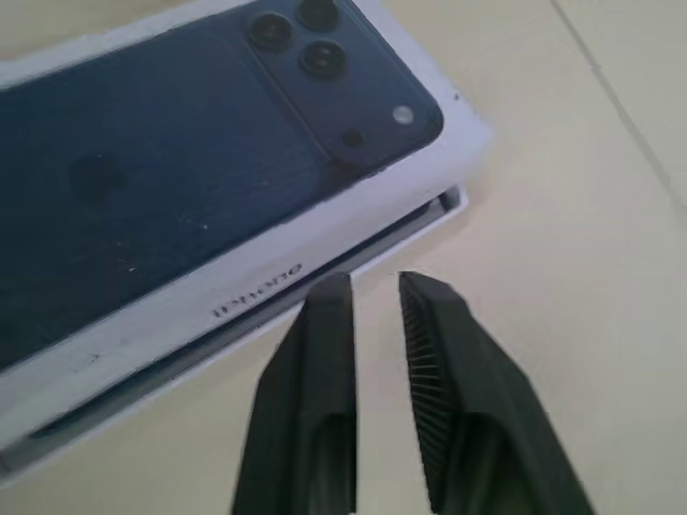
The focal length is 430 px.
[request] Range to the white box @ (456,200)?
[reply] Roughly 0.161 metres.
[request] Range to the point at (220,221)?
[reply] Roughly 0.124 metres.
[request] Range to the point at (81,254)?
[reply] Roughly 0.114 metres.
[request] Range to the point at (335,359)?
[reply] Roughly 0.067 metres.
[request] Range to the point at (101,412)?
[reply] Roughly 0.124 metres.
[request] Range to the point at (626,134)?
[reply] Roughly 0.200 metres.
